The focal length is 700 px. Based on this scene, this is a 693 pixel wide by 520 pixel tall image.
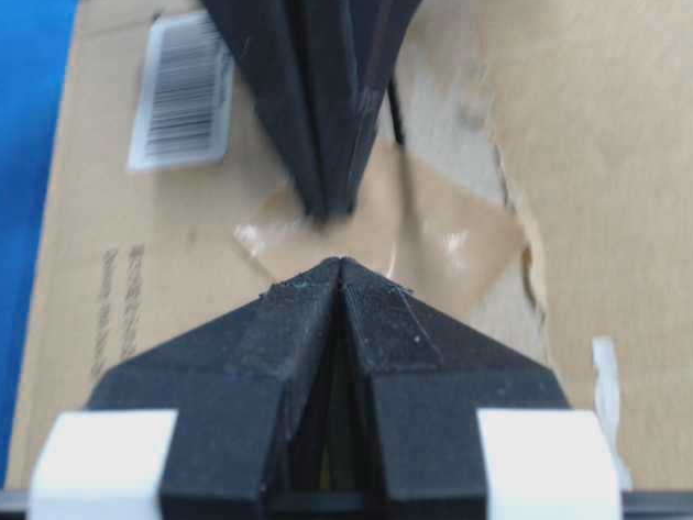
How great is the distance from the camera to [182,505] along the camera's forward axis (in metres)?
0.060

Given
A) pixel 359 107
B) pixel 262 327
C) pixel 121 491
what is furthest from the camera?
pixel 359 107

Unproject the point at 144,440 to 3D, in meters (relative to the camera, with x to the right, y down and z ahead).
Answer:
(-0.019, 0.017, 0.064)

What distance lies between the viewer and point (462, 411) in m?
0.068

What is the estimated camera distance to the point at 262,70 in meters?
0.147

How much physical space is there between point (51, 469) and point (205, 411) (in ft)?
0.048

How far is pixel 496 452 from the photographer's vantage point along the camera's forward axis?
0.064m

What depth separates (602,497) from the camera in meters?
0.061

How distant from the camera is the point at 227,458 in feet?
0.206

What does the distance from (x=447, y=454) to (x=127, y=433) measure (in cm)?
3.0

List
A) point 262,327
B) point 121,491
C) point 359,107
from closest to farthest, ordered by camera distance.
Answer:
point 121,491 < point 262,327 < point 359,107

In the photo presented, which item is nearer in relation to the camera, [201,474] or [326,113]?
[201,474]

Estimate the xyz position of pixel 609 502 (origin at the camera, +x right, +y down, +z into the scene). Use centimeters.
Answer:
(2.3, 2.1, 6.1)

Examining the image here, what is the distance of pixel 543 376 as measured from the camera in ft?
0.239

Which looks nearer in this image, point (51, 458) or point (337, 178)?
point (51, 458)

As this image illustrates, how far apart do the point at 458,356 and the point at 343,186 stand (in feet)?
0.263

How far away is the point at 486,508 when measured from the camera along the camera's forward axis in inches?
2.38

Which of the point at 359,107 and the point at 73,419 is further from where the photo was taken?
the point at 359,107

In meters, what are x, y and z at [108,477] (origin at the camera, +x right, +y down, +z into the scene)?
(-0.021, 0.019, 0.061)

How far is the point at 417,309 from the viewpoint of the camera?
0.352 feet
